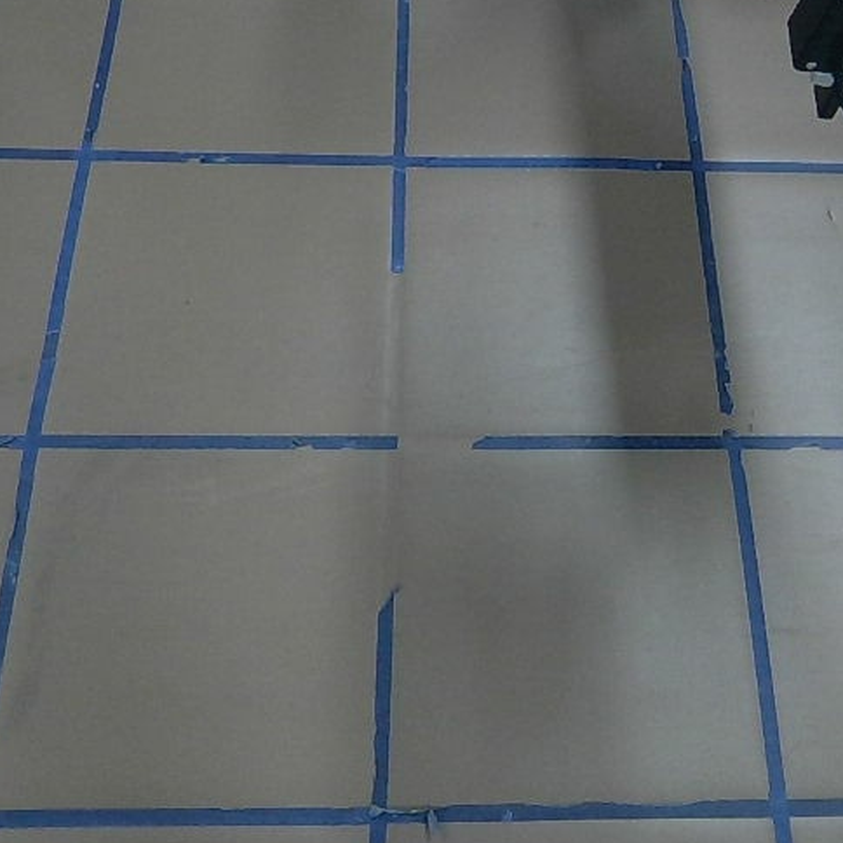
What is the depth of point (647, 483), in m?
0.845
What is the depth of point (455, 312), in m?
0.907
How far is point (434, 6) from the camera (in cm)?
104.9
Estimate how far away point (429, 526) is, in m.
0.825
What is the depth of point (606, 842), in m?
0.732
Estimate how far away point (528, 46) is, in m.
1.036
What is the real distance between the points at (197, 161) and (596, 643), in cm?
47.5
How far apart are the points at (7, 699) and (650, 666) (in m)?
0.406
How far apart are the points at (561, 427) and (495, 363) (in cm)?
7.0
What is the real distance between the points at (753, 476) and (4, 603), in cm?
51.0
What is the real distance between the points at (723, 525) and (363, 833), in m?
0.305
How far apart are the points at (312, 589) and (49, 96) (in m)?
0.464
